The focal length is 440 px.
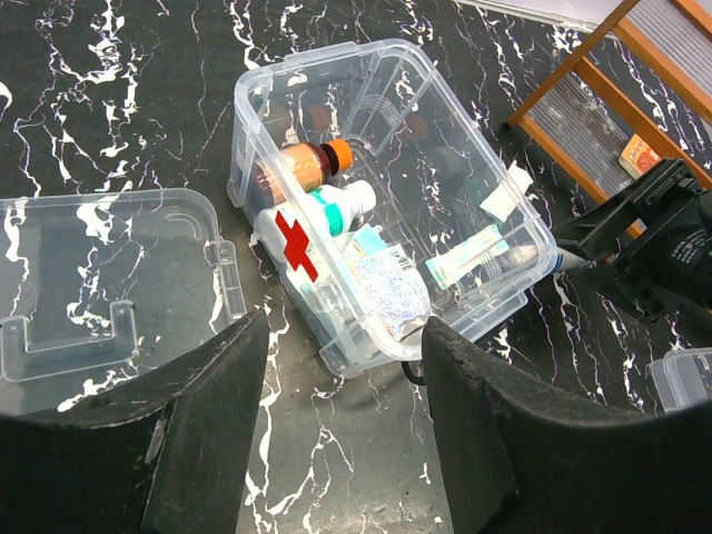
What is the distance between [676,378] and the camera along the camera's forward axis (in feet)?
1.45

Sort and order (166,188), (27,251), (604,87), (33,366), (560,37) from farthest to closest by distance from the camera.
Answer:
(560,37) → (604,87) → (166,188) → (27,251) → (33,366)

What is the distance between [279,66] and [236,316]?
7.25 inches

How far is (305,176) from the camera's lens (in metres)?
0.36

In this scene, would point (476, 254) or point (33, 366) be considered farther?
point (476, 254)

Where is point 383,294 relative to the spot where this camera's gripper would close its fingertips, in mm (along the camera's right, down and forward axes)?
(29, 0, 193)

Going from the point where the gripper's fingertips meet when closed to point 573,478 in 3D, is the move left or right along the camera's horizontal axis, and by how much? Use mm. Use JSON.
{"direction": "right", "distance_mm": 29}

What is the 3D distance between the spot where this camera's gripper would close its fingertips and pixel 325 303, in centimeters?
16.3

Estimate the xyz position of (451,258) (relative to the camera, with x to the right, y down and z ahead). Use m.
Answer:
(0.101, -0.011, 0.428)

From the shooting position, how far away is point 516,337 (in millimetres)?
426

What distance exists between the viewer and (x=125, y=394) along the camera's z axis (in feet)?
0.26

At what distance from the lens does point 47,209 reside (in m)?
0.33

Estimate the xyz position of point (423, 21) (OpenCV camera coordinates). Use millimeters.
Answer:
(96, -318, 554)

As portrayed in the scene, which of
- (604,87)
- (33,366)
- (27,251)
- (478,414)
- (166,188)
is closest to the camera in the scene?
(478,414)

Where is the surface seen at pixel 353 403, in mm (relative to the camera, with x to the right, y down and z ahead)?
(4, 107, 352)

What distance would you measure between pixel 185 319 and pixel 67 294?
8.4 centimetres

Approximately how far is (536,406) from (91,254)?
0.34 m

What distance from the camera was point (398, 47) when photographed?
34.0 centimetres

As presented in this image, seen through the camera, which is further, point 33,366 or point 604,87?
point 604,87

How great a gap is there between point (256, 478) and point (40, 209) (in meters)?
0.26

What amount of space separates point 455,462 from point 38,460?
8.4cm

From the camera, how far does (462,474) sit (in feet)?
0.31

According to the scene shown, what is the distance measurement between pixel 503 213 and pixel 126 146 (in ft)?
1.04

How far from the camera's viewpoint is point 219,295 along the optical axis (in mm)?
347

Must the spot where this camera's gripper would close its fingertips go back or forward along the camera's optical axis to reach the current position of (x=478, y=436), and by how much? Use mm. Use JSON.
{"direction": "back", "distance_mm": 66}

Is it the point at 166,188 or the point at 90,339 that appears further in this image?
the point at 166,188

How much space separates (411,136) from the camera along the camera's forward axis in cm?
39.3
